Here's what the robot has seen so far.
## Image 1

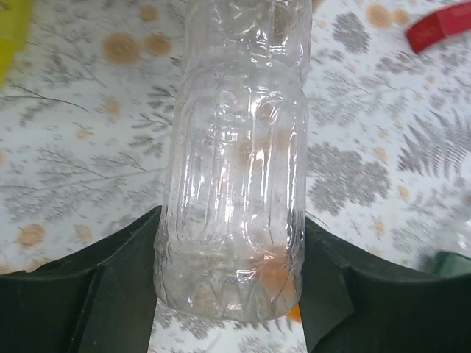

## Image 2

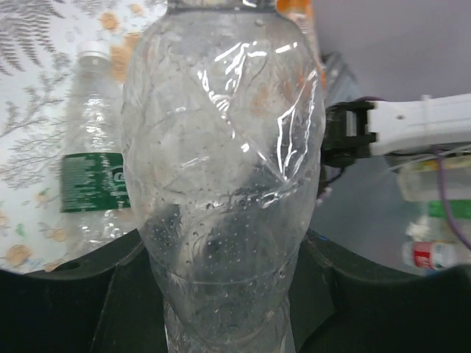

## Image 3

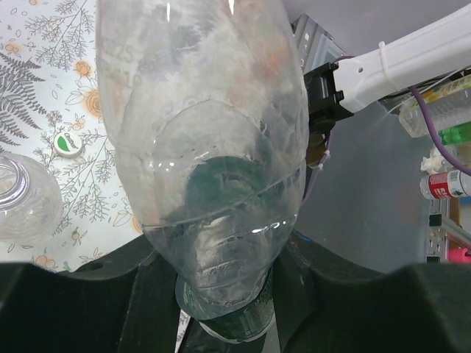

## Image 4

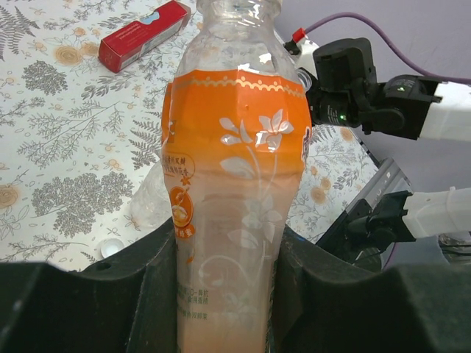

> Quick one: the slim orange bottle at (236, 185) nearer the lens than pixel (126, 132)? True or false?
true
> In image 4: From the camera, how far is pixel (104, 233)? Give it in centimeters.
roughly 40.4 cm
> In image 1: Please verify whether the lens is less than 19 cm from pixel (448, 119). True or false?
false
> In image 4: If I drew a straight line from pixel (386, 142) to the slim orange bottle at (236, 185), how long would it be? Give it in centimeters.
roughly 79.7 cm
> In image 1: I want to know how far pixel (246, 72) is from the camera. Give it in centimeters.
roughly 12.8 cm
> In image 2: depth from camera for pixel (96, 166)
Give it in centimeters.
roughly 26.5 cm
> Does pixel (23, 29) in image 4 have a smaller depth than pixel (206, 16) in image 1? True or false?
false
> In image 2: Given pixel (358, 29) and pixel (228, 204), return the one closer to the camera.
pixel (228, 204)
